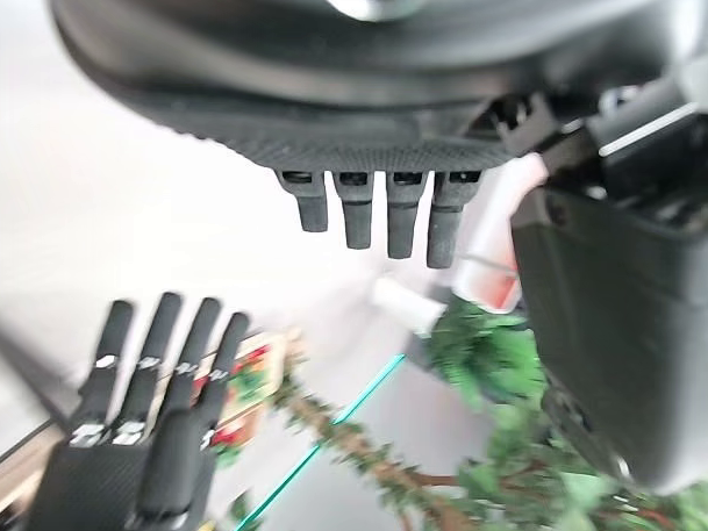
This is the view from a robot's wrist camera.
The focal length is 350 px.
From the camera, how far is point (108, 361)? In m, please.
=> about 0.226 metres
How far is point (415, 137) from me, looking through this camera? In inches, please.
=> about 2.6 inches
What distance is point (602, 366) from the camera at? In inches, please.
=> about 2.5 inches
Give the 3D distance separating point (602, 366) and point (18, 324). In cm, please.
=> about 90.2 centimetres
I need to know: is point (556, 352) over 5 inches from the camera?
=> no
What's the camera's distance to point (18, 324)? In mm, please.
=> about 678 millimetres
